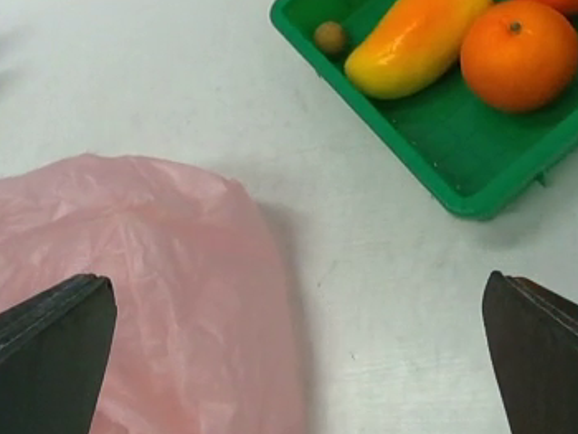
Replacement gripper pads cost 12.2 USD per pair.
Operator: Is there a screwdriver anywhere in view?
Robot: No, no screwdriver visible.
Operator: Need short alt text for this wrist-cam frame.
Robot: Pink plastic bag beside green fruit tray
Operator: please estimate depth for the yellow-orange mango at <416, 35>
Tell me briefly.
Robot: About 45.5 centimeters from the camera.
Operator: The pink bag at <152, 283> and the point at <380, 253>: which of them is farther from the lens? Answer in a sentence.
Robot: The point at <380, 253> sits farther back.
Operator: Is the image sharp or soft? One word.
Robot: Soft
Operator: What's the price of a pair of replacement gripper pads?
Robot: A pair costs 12.2 USD.
